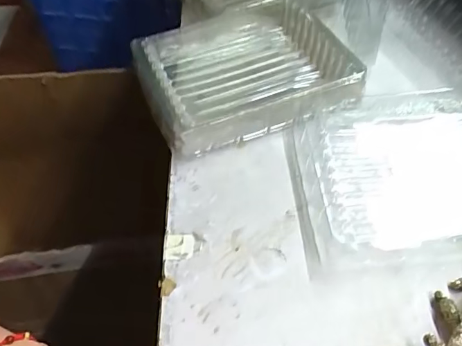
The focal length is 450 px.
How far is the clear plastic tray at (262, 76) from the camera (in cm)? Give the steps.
Opposite edges: (151, 111), (345, 45)
Physical size: about 19.3 cm
Size in pixels = sqrt((345 - 151)^2 + (111 - 45)^2) = 205 px
Distance = focal length * physical size / size in pixels = 450 * 19.3 / 205 = 42.4 cm
